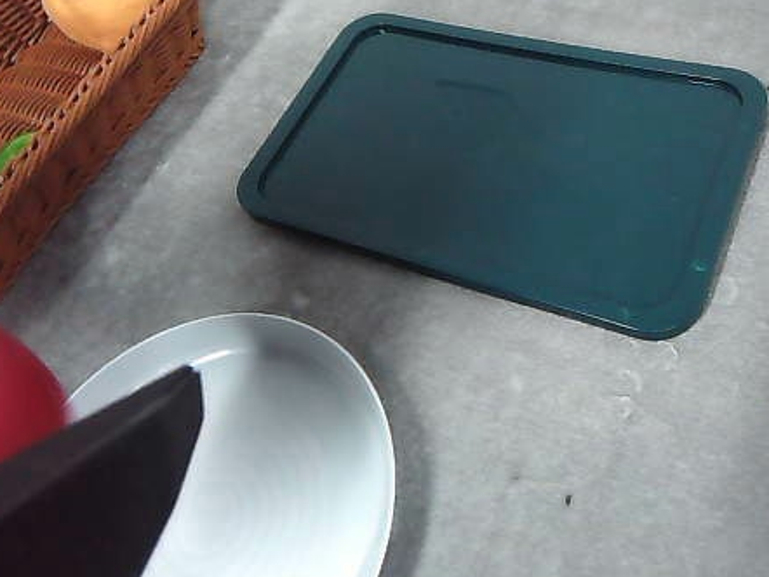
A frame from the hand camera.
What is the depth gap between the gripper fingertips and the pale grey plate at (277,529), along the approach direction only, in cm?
15.7 cm.

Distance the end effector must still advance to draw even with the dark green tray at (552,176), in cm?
28.5 cm.

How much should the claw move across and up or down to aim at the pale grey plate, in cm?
Left 9.1 cm; down 17.9 cm.

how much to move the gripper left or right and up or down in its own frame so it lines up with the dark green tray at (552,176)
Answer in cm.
Right 3.2 cm; down 6.5 cm.

